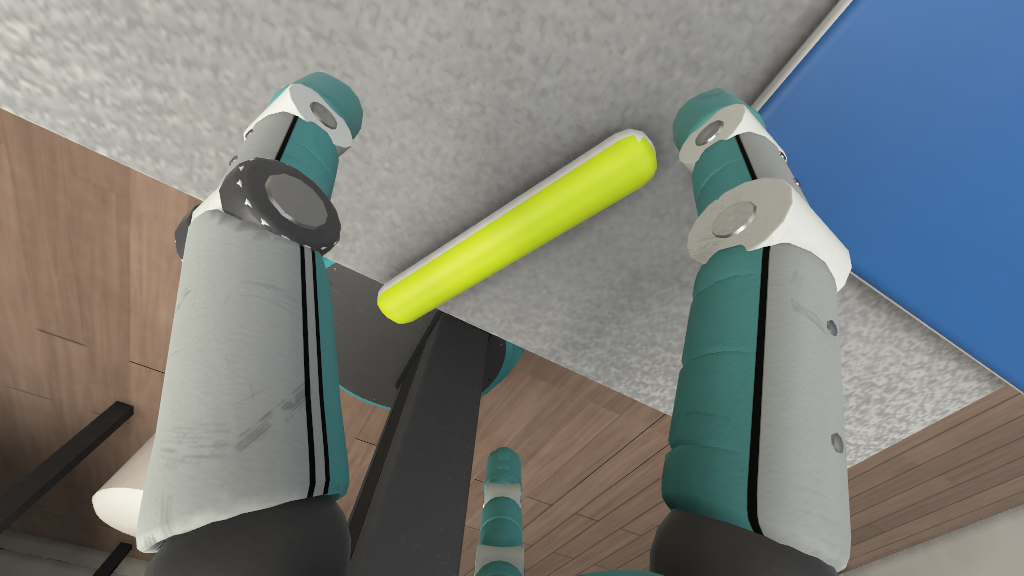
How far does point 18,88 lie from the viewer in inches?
6.70

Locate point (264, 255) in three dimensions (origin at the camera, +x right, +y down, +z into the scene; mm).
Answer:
(-35, -5, 50)

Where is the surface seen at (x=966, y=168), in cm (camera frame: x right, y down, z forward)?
(20.9, -5.5, 16.5)

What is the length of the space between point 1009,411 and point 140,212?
2956 mm

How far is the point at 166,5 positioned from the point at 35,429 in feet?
8.007

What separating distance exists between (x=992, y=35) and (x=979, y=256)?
0.112 meters

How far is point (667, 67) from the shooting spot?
15.9 centimetres

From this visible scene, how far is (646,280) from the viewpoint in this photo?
21.7 centimetres

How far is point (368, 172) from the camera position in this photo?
0.187 metres

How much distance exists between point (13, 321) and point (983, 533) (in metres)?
4.075

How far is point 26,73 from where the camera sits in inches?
6.57

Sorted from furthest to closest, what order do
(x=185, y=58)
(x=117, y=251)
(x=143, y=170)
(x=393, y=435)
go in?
(x=117, y=251) → (x=393, y=435) → (x=143, y=170) → (x=185, y=58)

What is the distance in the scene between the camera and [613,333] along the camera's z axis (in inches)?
9.41

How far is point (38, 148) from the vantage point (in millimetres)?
910

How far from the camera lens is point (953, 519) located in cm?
172.4

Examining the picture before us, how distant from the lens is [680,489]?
4.2 centimetres

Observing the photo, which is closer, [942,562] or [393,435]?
[393,435]

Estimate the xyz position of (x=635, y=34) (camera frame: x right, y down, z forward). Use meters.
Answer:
(0.053, -0.108, 0.153)

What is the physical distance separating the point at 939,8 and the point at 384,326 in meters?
0.878

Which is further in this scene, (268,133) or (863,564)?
(863,564)

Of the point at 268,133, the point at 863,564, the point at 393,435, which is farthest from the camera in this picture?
the point at 863,564

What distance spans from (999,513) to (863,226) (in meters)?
2.802

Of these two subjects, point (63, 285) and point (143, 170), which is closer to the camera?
point (143, 170)
